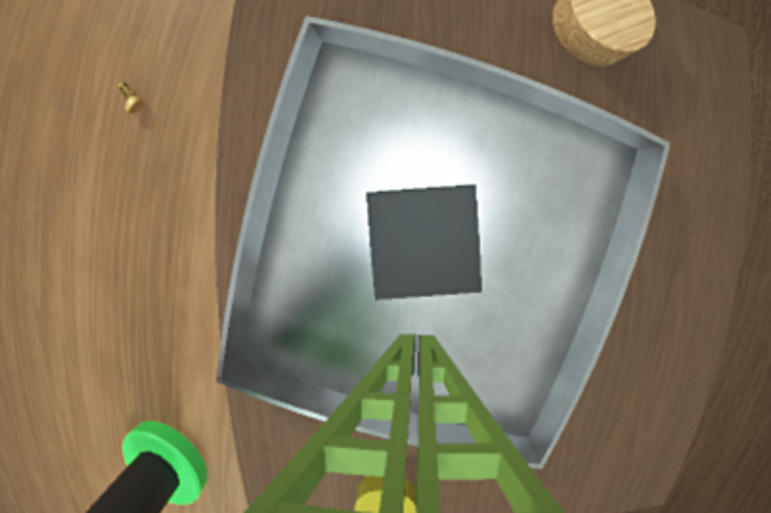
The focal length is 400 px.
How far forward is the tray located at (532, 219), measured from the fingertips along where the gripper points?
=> 0.138 metres
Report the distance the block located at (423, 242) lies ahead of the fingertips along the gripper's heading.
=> 0.079 metres
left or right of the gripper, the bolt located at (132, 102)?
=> left
